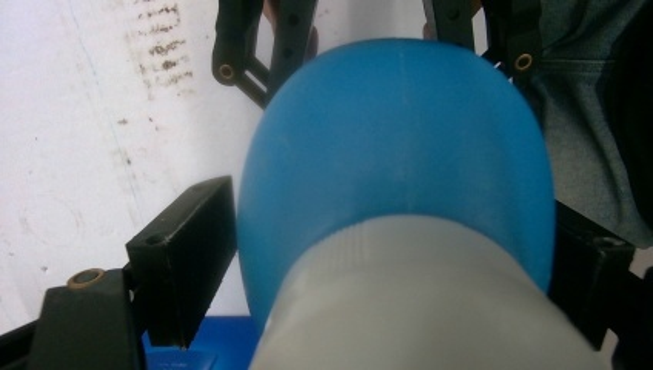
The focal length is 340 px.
The range from the camera to point (501, 196) is 2.6 in.
Point (239, 153) lies at roughly 10.2 in from the camera.
The photo places point (587, 247) at a depth of 2.7 in.
In this image, the depth of point (633, 181) is roughly 12.4 in.
